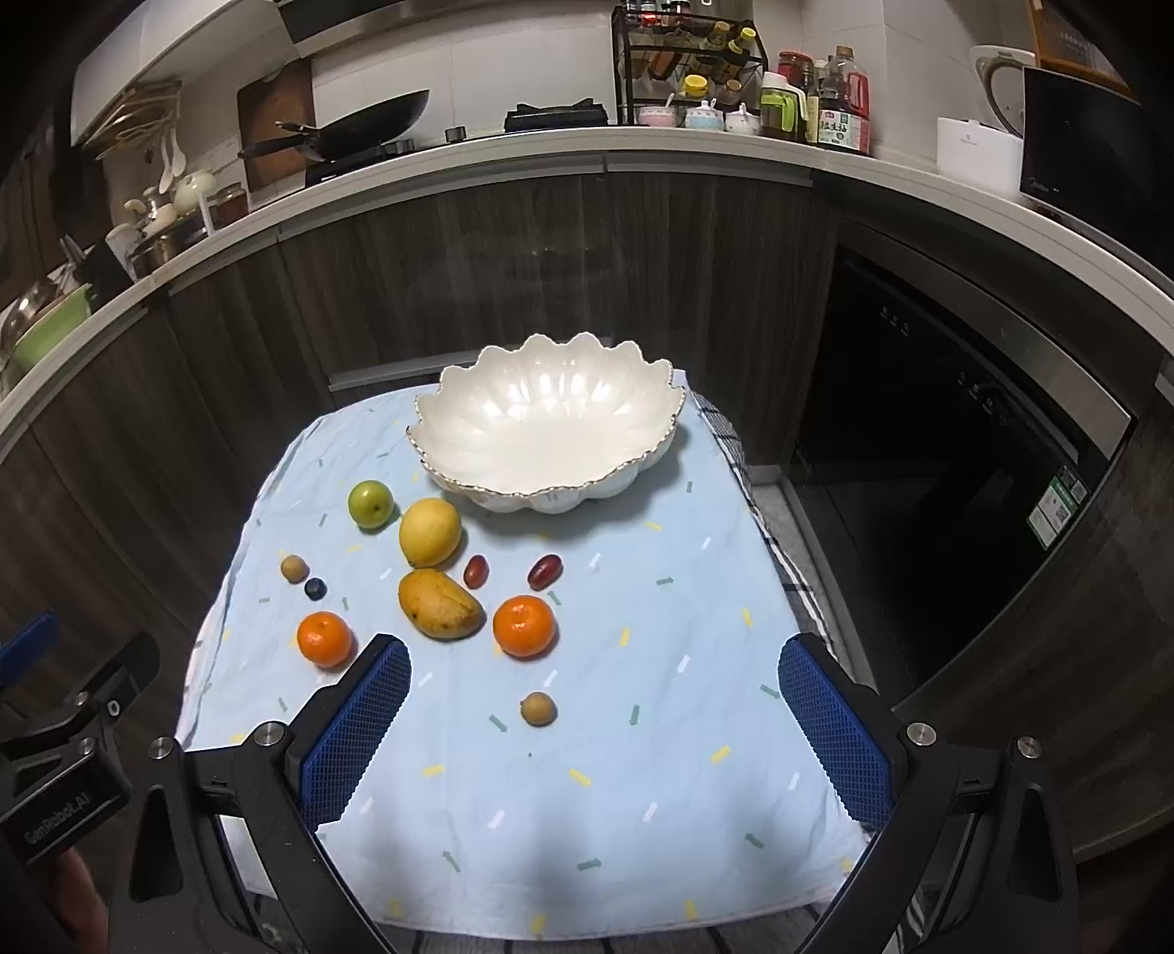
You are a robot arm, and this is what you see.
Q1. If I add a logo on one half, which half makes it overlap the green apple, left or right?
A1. Left.

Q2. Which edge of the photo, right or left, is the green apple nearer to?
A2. Left.

